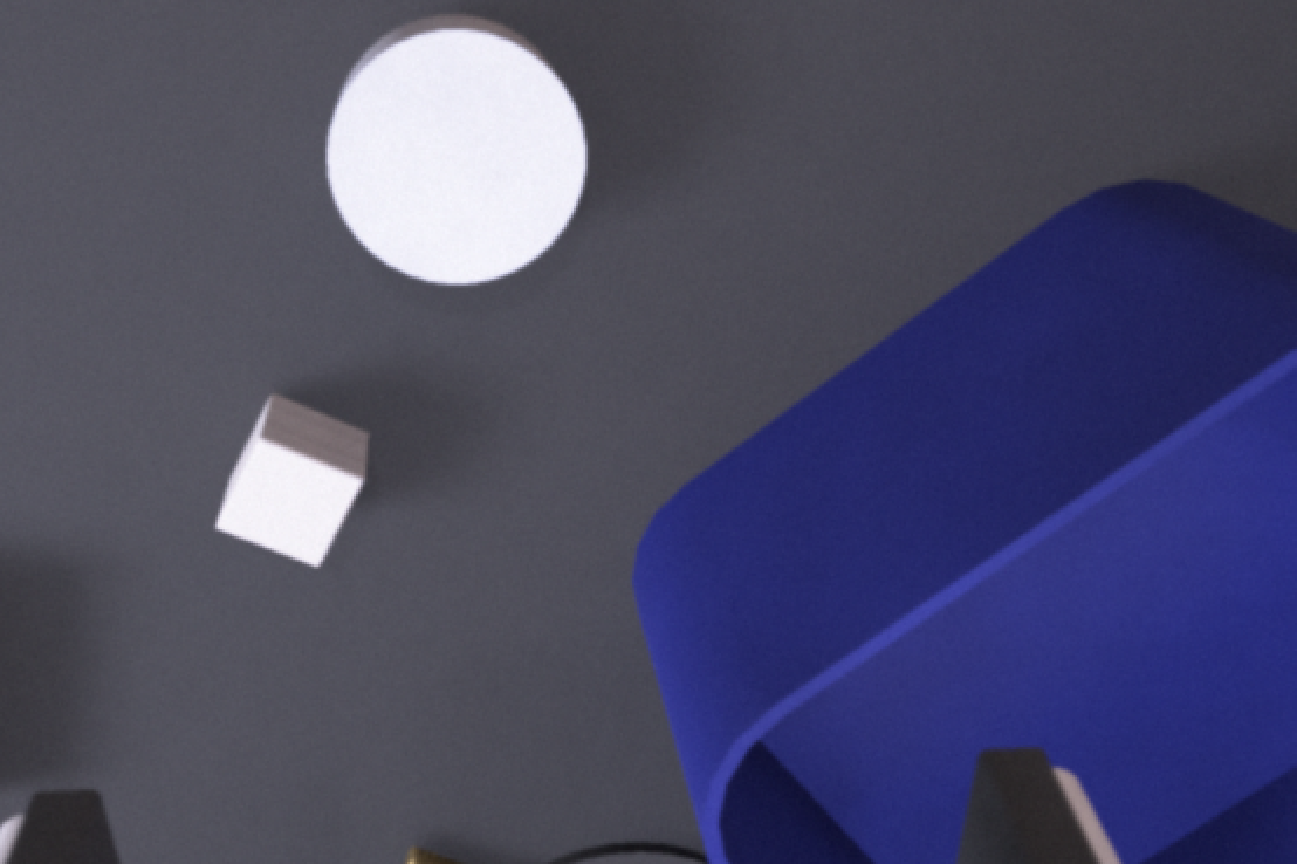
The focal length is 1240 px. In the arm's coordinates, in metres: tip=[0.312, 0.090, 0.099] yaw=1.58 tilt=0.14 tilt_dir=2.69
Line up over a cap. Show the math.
Cap: at (455, 151)
Spot straight below the gripper: (484, 358)
Gap right in the image ≈ -0.005 m
Gap up in the image ≈ 0.052 m
Image right, in the arm's axes = (cos(yaw), sin(yaw)) = (cos(1.58), sin(1.58)) = (-0.009, 1.000)
Image up, in the arm's axes = (-sin(yaw), cos(yaw)) = (-1.000, -0.009)
Move = gap right × image right + gap up × image up = -0.005 × (-0.009, 1.000) + 0.052 × (-1.000, -0.009) = (-0.052, -0.005) m
Target = tip + move = (0.312, 0.090) + (-0.052, -0.005) = (0.260, 0.085) m
Distance to move = √((-0.052)² + (-0.005)²) = 0.052 m
Lined up already (within 0.02 m)? 0.052 ≥ 0.02, so no
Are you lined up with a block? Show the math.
Block: at (296, 481)
Spot straight below the gripper: (484, 358)
Gap right in the image ≈ -0.042 m
Gap up in the image ≈ -0.016 m
Image right, in the arm's axes = (cos(yaw), sin(yaw)) = (cos(1.58), sin(1.58)) = (-0.009, 1.000)
Image up, in the arm's axes = (-sin(yaw), cos(yaw)) = (-1.000, -0.009)
Move = gap right × image right + gap up × image up = -0.042 × (-0.009, 1.000) + (-0.016) × (-1.000, -0.009) = (0.016, -0.042) m
Target = tip + move = (0.312, 0.090) + (0.016, -0.042) = (0.328, 0.048) m
Distance to move = √(0.016² + (-0.042)²) = 0.045 m
Lined up (within 0.02 m)? 0.045 ≥ 0.02, so no
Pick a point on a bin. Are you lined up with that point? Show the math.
Bin: at (1052, 640)
Spot straight below the gripper: (484, 358)
Gap right in the image ≈ 0.141 m
Gap up in the image ≈ -0.088 m
Image right, in the arm's axes = (cos(yaw), sin(yaw)) = (cos(1.58), sin(1.58)) = (-0.009, 1.000)
Image up, in the arm's axes = (-sin(yaw), cos(yaw)) = (-1.000, -0.009)
Move = gap right × image right + gap up × image up = 0.141 × (-0.009, 1.000) + (-0.088) × (-1.000, -0.009) = (0.087, 0.142) m
Target = tip + move = (0.312, 0.090) + (0.087, 0.142) = (0.399, 0.232) m
Distance to move = √(0.087² + 0.142²) = 0.167 m
Lined up (within 0.02 m)? 0.167 ≥ 0.02, so no
